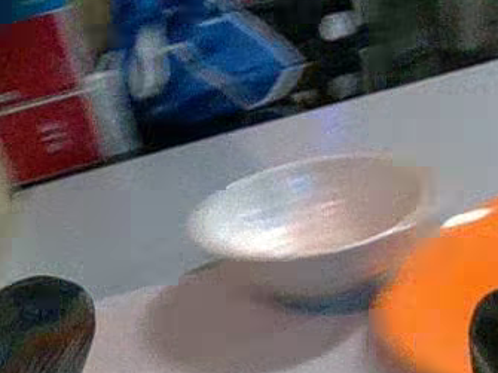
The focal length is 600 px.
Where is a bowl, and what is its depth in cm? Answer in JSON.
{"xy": [317, 228], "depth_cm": 44.6}
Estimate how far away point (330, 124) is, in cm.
78.3
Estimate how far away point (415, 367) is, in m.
0.307
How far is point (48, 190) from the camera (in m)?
0.786
